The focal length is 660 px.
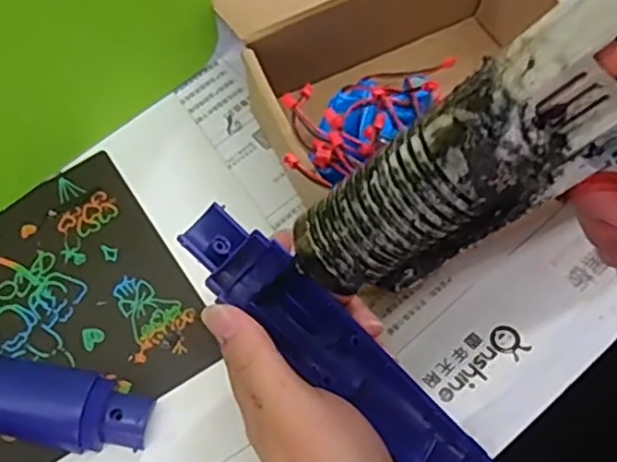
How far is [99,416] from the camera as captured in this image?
302mm

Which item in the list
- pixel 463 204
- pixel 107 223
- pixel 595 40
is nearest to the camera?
pixel 595 40

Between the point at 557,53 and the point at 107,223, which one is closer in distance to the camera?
the point at 557,53

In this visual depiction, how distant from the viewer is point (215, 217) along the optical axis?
0.923 feet

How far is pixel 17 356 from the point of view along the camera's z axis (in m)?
0.32

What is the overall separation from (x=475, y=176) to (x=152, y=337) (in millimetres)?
192

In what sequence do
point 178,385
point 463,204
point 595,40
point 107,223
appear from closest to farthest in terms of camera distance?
point 595,40
point 463,204
point 178,385
point 107,223

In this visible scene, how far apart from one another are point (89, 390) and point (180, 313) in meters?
0.06

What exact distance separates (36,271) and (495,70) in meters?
0.26

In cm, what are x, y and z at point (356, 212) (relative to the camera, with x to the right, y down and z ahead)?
(1.7, -0.6, 23.6)

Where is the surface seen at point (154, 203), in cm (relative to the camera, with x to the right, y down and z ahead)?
(-8.6, -1.5, 36.6)

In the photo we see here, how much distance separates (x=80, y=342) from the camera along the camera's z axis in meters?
0.33

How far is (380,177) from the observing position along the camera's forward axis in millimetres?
231

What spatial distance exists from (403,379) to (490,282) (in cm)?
8.9

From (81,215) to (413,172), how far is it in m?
0.21

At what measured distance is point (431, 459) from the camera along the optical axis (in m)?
0.29

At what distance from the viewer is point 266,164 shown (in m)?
0.38

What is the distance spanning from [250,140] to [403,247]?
0.17m

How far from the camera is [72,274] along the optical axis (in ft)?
1.14

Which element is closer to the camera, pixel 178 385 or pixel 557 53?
pixel 557 53

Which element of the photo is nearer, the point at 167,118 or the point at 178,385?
the point at 178,385

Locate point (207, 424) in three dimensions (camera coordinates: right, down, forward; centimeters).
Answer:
(-4.9, 9.5, 31.4)

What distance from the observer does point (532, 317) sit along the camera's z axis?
34.3 centimetres
